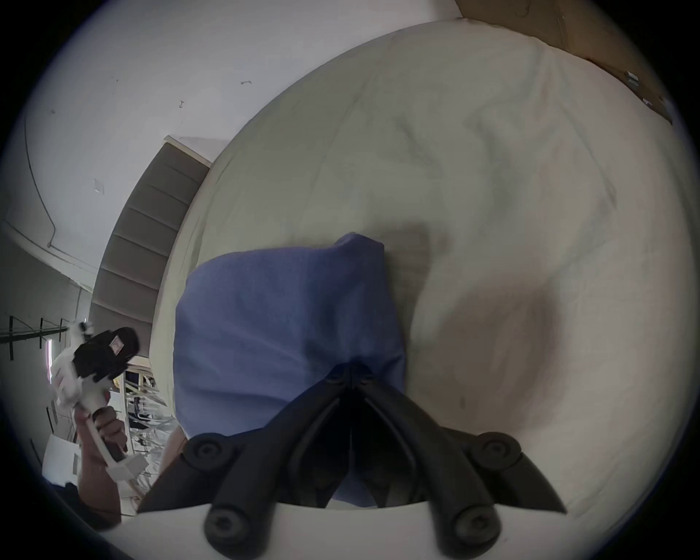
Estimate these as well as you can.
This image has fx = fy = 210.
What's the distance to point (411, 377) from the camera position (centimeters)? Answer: 8.6 cm.
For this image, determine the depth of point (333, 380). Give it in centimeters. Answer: 8.5 cm.
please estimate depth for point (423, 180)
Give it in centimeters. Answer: 10.9 cm.
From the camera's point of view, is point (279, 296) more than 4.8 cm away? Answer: Yes.
